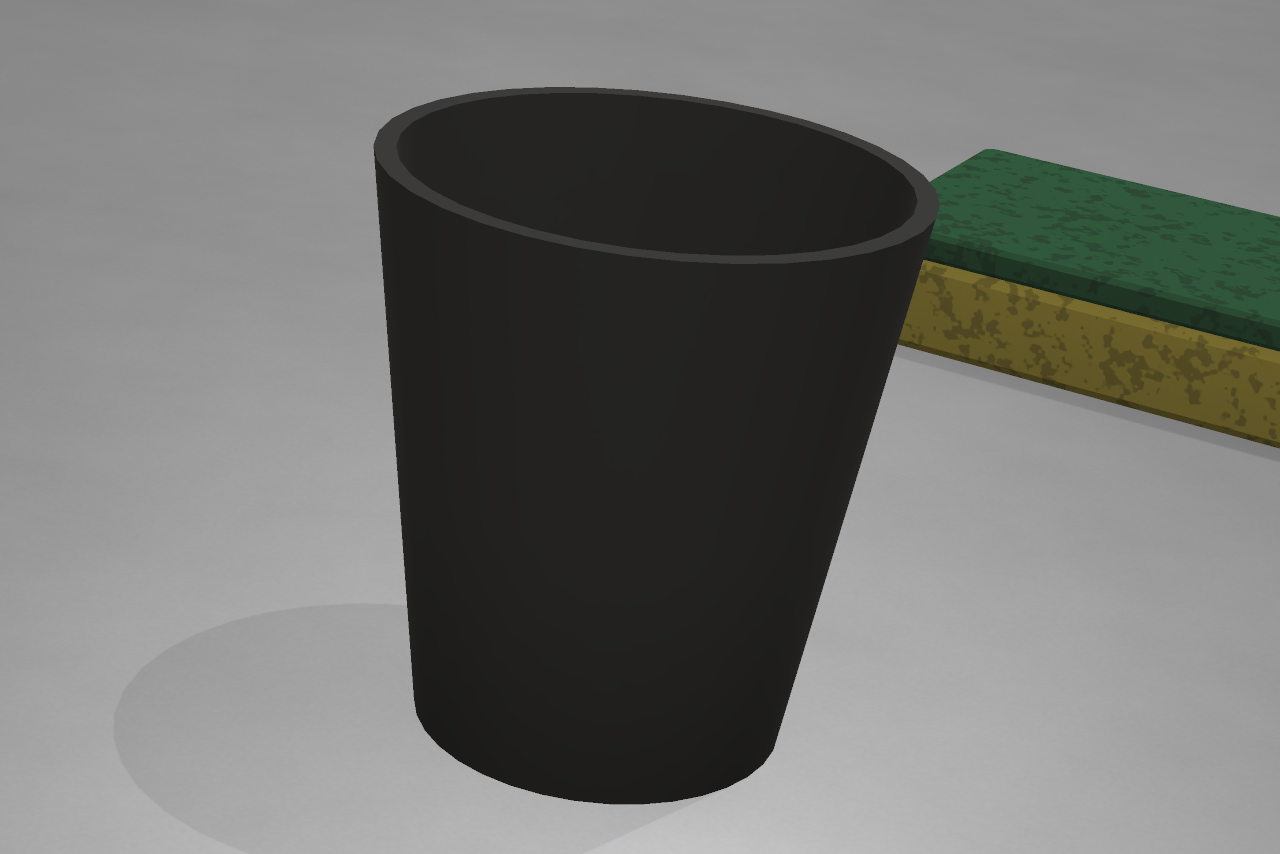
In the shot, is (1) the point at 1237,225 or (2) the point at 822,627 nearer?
(2) the point at 822,627

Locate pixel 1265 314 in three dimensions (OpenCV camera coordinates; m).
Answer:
(0.119, -0.021, 0.510)

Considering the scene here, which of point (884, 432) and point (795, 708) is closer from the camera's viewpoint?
point (795, 708)

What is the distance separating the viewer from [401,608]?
0.414 m

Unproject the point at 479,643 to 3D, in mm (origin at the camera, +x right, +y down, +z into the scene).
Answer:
(-22, 29, 360)

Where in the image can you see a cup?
[629,418]

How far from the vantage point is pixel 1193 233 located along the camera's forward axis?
553 millimetres

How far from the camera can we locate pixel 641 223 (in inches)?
15.59

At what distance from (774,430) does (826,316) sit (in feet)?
0.054

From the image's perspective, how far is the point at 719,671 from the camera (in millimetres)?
359

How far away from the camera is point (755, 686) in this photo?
14.41 inches

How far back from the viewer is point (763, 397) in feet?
1.107

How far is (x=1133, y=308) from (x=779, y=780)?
0.580ft

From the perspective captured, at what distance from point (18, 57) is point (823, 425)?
38.4cm

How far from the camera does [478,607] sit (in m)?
0.357

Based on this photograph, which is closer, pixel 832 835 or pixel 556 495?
pixel 556 495

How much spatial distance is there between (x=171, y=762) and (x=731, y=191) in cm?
11.5

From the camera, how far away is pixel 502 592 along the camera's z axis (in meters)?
0.354
